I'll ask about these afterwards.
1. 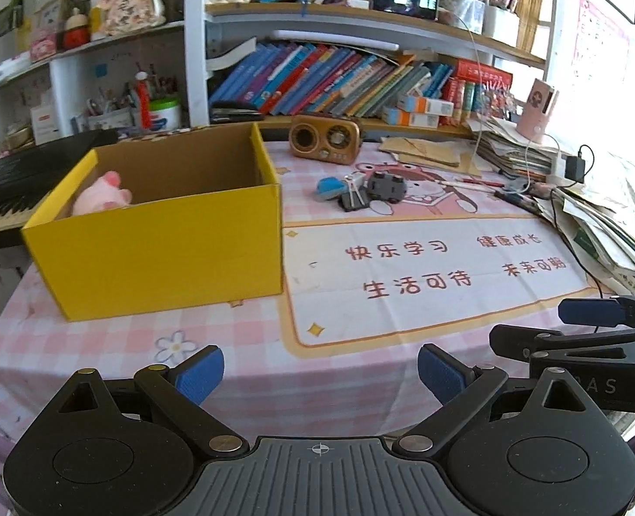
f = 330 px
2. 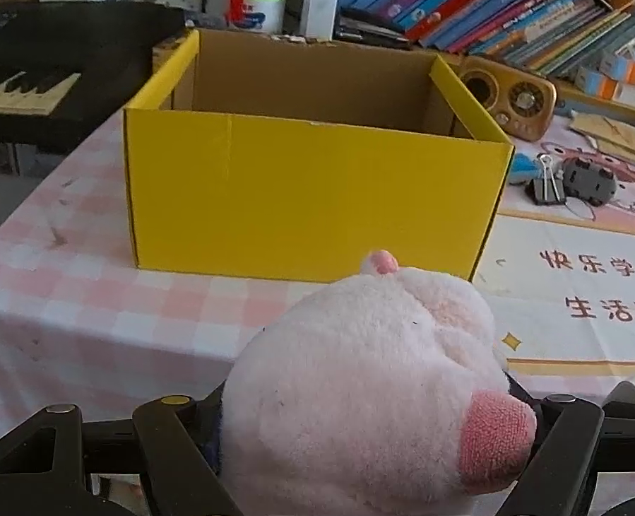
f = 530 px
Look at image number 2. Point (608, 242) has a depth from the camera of 0.464 metres.
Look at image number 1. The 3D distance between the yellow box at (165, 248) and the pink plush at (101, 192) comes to 0.132 metres.
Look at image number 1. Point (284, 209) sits 0.456 metres from the camera.
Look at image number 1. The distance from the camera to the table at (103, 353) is 0.244 metres.
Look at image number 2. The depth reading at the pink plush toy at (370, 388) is 0.094 metres.
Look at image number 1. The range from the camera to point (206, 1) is 0.501 metres.
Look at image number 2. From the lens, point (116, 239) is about 0.376 metres away.
